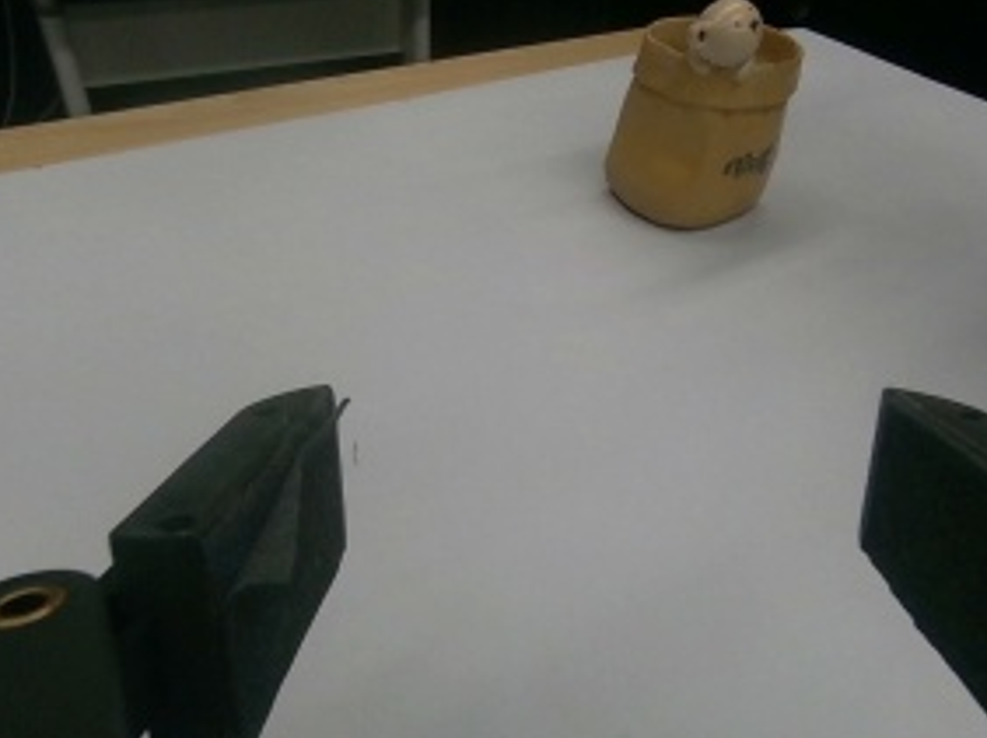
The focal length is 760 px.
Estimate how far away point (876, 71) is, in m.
0.60
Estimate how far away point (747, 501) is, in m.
0.24
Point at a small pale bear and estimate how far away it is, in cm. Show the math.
Location: (726, 36)
Endpoints: (695, 22), (761, 33)
Apparent size = sqrt((761 - 695)**2 + (33 - 22)**2) = 67 px
Actual size ~ 2.7 cm
Distance from the camera = focal length * actual size / apparent size = 760 * 2.7 / 67 = 30.6 cm
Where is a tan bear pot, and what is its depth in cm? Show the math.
Location: (694, 148)
Endpoints: (628, 99), (778, 145)
Apparent size = sqrt((778 - 628)**2 + (145 - 99)**2) = 157 px
Actual size ~ 7.6 cm
Distance from the camera = focal length * actual size / apparent size = 760 * 7.6 / 157 = 36.8 cm
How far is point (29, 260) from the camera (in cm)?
30.2
